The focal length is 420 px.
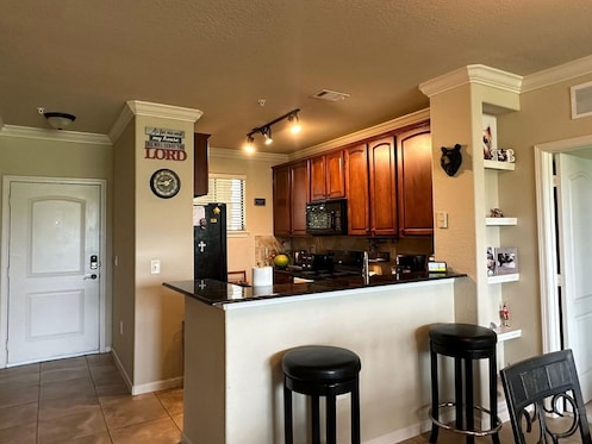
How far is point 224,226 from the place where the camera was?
4927 millimetres

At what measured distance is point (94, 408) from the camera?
3.41 metres

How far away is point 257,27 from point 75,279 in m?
3.73

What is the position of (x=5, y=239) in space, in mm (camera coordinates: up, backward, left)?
(-185, -4441, 3060)

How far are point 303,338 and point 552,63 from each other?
2.54 meters

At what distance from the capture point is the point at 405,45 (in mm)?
2603

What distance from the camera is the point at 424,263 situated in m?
4.21

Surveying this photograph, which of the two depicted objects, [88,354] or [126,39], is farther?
[88,354]

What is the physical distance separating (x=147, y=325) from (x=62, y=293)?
5.12 feet

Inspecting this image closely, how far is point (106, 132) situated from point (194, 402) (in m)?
3.27

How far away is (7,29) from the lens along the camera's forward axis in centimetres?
229

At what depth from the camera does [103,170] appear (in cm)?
487

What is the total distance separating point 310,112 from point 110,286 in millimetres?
3027

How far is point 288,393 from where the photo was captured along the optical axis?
2.24 metres

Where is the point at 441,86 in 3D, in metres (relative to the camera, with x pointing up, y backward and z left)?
(1.04, -3.20, -1.11)

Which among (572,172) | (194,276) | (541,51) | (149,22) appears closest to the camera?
(149,22)

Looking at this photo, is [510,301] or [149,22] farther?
[510,301]

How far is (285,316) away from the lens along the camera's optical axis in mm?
2449

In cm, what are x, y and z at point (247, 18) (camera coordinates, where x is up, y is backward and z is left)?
(110, -223, 26)

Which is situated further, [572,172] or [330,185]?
[330,185]

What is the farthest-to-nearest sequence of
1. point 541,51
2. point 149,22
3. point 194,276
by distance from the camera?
point 194,276
point 541,51
point 149,22

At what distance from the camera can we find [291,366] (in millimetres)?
2166

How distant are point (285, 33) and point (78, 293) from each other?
151 inches
